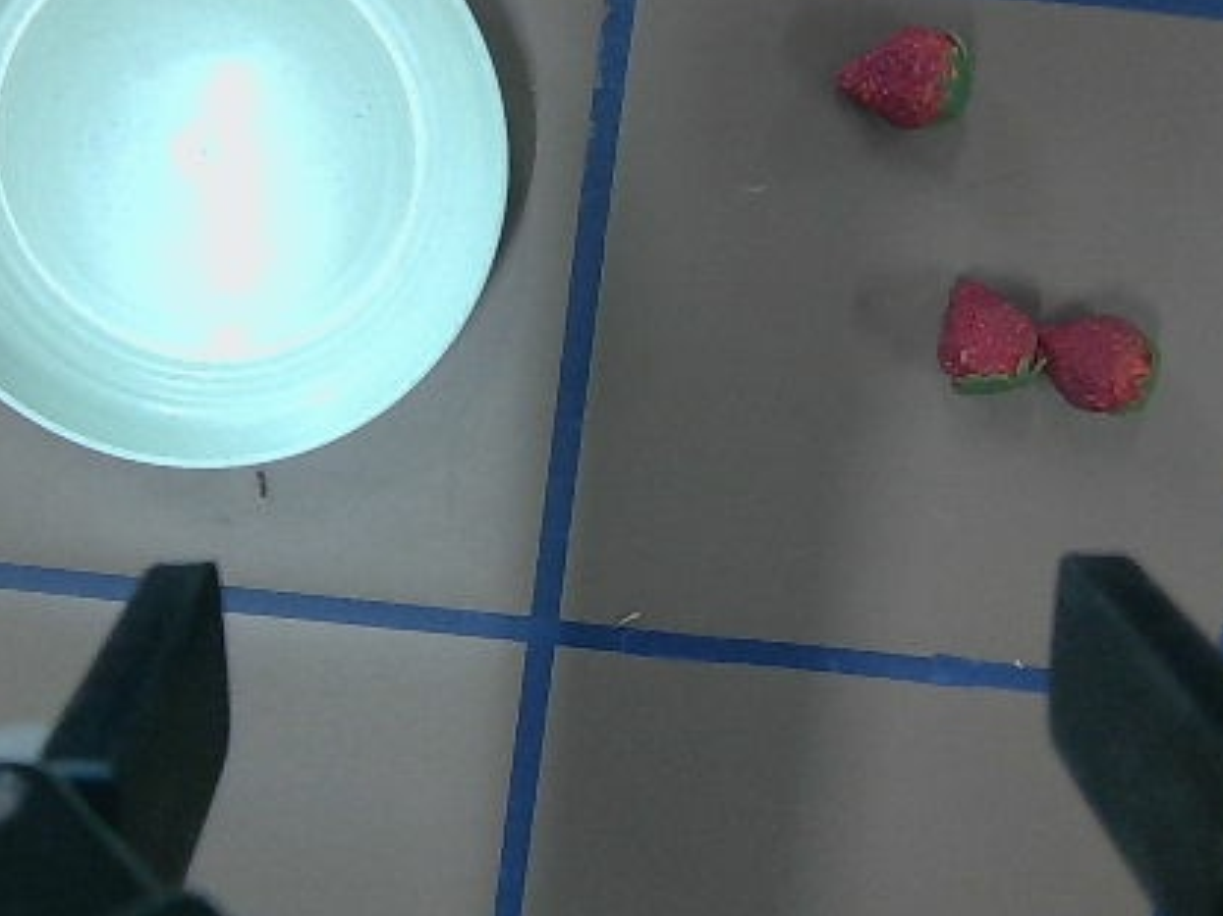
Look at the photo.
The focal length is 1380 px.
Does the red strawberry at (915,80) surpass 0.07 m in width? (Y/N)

N.

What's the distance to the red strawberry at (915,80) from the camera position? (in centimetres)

It's 41.2 cm away.

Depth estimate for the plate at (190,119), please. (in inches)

The plate at (190,119) sits about 17.3 in away.

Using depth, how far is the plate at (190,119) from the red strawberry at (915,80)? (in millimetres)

Estimated: 225 mm.

